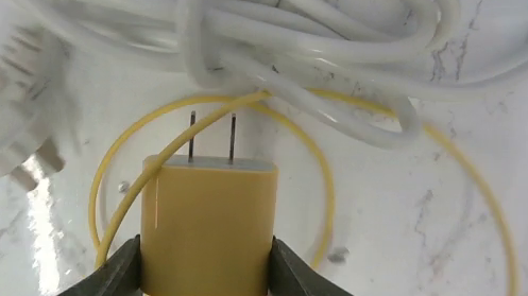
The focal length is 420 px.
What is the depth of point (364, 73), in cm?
15.4
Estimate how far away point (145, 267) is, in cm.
12.9
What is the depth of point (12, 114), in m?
0.15
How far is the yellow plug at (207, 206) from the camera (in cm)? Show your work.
Actual size ≈ 4.0 cm
Opposite edges: (143, 203), (274, 211)
Size in the image = √((274 − 143)² + (211 − 203)²) = 131 px
Depth = focal length × actual size / size in the image = 420 × 4.0 / 131 = 12.8 cm
